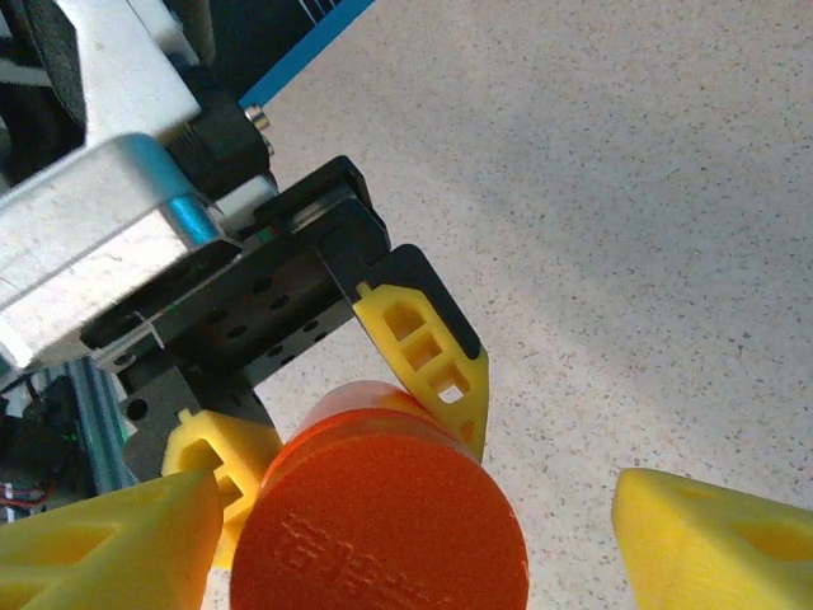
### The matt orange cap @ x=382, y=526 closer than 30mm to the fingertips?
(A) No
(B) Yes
B

